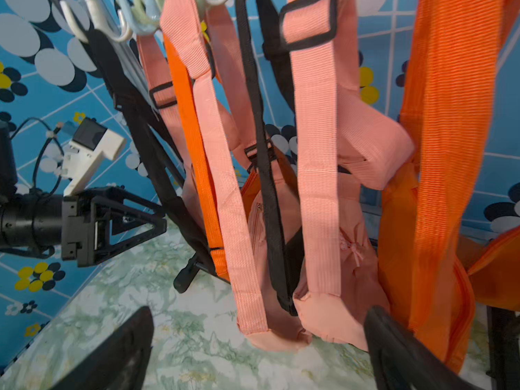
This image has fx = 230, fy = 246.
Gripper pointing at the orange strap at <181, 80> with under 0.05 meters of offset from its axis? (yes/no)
no
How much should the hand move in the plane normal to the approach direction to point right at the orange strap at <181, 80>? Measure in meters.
Move the gripper 0.081 meters left and 0.072 meters up.
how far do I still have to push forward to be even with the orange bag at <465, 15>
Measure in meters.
0.075 meters ahead.
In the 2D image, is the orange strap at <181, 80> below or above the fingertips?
In the 2D image, the orange strap at <181, 80> is above the fingertips.
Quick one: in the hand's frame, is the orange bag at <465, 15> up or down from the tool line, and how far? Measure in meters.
The TCP, moving up or down in gripper coordinates to center on the orange bag at <465, 15>, needs to go 0.107 meters up.
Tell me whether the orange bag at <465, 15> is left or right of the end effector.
Looks like right.
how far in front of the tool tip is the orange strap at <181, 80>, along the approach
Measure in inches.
8.4 inches or so.
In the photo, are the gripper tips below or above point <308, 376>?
The gripper tips appear above point <308, 376> in the photo.
